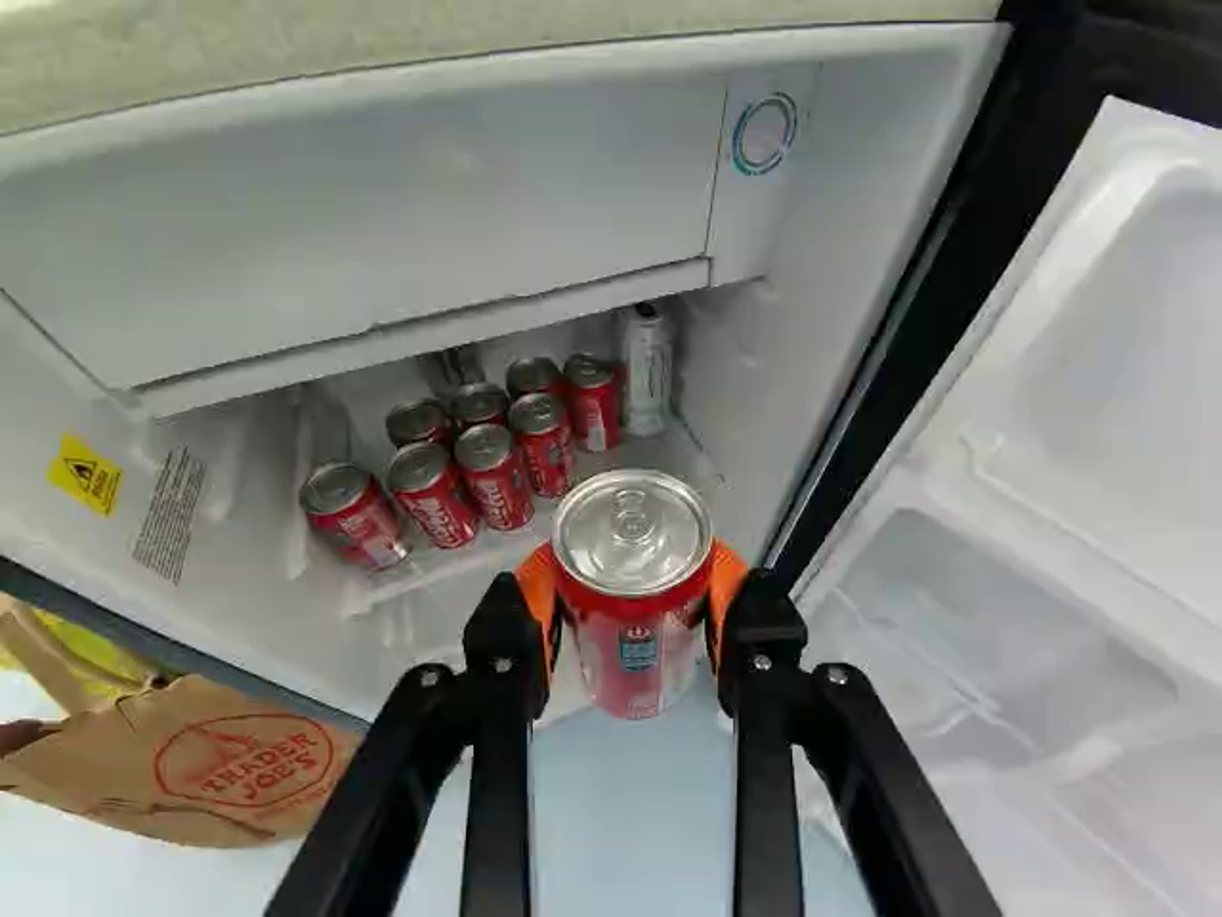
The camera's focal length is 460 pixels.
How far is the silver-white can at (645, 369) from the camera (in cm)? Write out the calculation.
True size ≈ 5.0 cm
Edge pixels: (625, 369), (673, 369)
Apparent size = 673 - 625 = 48 px
Distance from the camera = focal length · true size / apparent size = 460 · 5.0 / 48 = 47.9 cm
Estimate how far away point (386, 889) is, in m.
0.09
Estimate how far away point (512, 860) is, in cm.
8.3
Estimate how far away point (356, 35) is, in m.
0.11
